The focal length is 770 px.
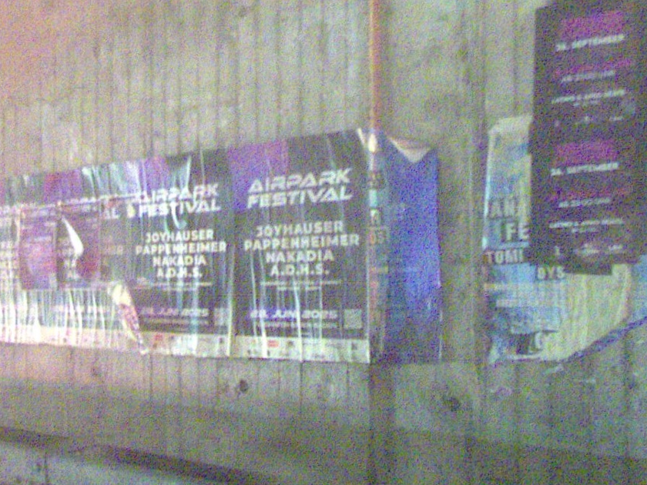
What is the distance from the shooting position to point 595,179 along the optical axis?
2529 mm

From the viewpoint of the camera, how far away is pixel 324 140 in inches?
116

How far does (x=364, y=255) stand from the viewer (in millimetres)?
2863

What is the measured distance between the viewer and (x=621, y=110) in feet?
8.22

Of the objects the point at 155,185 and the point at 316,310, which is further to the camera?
the point at 155,185

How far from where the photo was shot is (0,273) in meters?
3.77

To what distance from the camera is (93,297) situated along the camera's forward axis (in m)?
3.48

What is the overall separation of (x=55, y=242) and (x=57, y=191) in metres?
0.26

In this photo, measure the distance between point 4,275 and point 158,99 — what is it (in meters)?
1.28

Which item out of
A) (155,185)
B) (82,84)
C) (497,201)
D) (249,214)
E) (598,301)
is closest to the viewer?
(598,301)

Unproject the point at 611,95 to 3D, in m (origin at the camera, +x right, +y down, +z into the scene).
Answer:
(0.83, -0.42, 2.53)

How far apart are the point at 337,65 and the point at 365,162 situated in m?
0.38

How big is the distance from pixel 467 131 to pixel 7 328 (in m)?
2.45

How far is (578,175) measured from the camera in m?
2.56

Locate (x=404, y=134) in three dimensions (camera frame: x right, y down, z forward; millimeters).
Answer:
(276, -376, 2900)

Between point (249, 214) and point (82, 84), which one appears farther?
point (82, 84)

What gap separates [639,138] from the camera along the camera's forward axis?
2.50 m

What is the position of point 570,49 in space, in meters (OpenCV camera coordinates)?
(0.73, -0.57, 2.58)

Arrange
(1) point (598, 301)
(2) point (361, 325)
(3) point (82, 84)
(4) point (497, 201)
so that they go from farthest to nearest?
1. (3) point (82, 84)
2. (2) point (361, 325)
3. (4) point (497, 201)
4. (1) point (598, 301)

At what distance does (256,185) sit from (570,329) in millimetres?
1229

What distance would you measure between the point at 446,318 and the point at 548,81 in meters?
0.80

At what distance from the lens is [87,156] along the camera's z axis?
3586 millimetres

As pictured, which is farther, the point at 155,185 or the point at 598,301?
the point at 155,185
